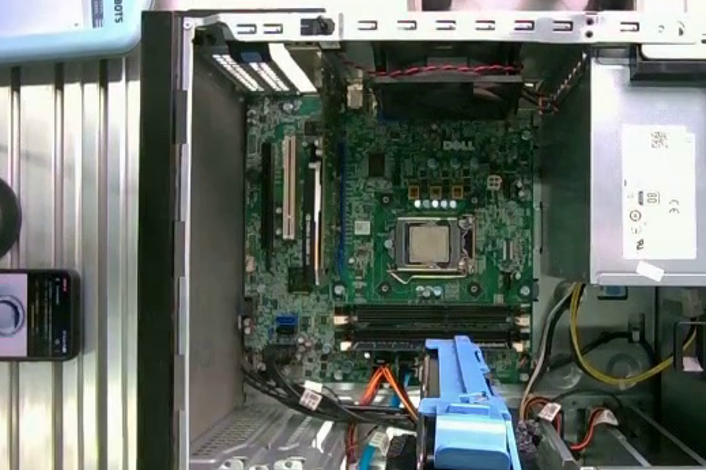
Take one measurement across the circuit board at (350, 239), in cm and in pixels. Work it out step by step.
Physical size ≈ 24.1 cm
Opposite edges: (245, 237), (532, 243)
Size in the image = √((532 − 245)² + (243 − 237)²) = 287 px
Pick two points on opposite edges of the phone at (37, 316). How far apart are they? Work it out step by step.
Physical size ≈ 7.9 cm
Opposite edges: (37, 269), (37, 360)
Size in the image = 360 − 269 = 91 px
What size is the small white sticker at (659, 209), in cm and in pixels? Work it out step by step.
Physical size ≈ 7.8 cm
Opposite edges: (659, 125), (659, 258)
Size in the image = 258 − 125 = 133 px
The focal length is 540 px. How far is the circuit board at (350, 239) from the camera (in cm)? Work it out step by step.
Distance from the camera = focal length × physical size ÷ size in the image = 540 × 24.1 ÷ 287 = 45.3 cm
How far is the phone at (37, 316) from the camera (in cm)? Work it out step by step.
Distance from the camera = focal length × physical size ÷ size in the image = 540 × 7.9 ÷ 91 = 46.9 cm
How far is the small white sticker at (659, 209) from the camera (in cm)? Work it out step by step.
Distance from the camera = focal length × physical size ÷ size in the image = 540 × 7.8 ÷ 133 = 31.7 cm
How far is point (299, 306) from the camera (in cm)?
45.3
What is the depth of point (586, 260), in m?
0.321
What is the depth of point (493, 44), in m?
0.303
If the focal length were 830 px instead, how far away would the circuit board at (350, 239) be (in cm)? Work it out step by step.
Distance from the camera = focal length × physical size ÷ size in the image = 830 × 24.1 ÷ 287 = 69.7 cm
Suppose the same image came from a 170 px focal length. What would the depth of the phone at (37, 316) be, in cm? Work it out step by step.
Distance from the camera = focal length × physical size ÷ size in the image = 170 × 7.9 ÷ 91 = 14.8 cm
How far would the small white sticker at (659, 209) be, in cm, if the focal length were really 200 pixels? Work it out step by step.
Distance from the camera = focal length × physical size ÷ size in the image = 200 × 7.8 ÷ 133 = 11.7 cm
